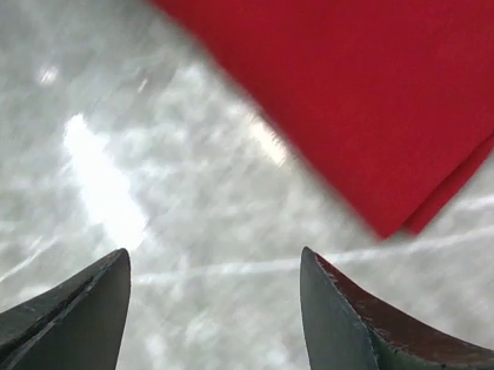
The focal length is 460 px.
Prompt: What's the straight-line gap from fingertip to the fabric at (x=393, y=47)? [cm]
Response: 23.4

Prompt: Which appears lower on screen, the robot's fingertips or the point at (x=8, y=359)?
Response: the point at (x=8, y=359)

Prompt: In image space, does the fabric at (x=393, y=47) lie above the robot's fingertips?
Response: yes

